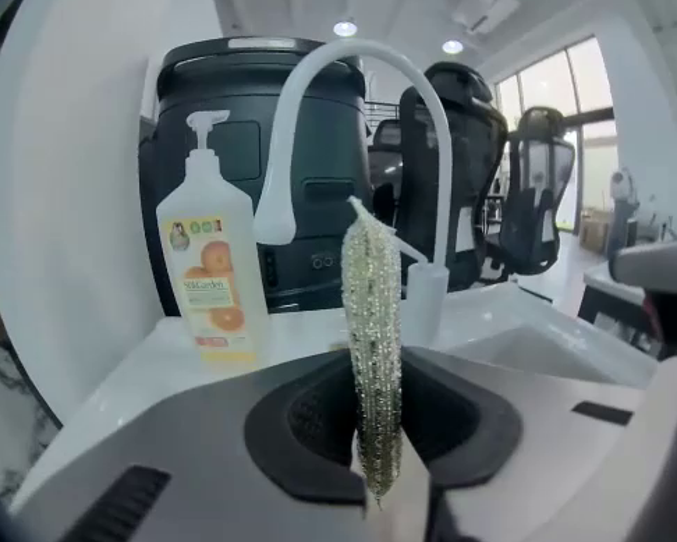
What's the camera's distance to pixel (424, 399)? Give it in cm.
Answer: 7 centimetres
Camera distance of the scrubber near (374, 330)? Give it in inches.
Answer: 3 inches
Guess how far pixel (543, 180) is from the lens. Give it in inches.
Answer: 26 inches
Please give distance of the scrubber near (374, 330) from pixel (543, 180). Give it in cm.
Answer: 122 centimetres
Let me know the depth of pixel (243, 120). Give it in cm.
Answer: 36 centimetres
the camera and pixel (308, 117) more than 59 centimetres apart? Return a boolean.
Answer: false
